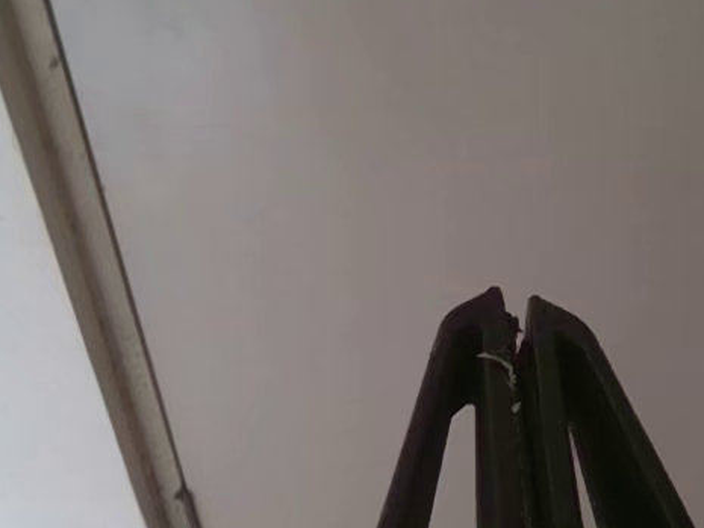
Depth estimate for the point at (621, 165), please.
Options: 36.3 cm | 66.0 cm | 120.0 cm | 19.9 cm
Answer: 66.0 cm
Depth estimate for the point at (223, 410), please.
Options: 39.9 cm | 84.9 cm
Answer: 84.9 cm
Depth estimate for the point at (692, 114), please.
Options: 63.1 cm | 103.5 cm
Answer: 63.1 cm
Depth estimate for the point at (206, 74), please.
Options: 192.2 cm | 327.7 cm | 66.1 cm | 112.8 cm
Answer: 66.1 cm
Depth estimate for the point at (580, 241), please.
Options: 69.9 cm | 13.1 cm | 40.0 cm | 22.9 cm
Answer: 69.9 cm
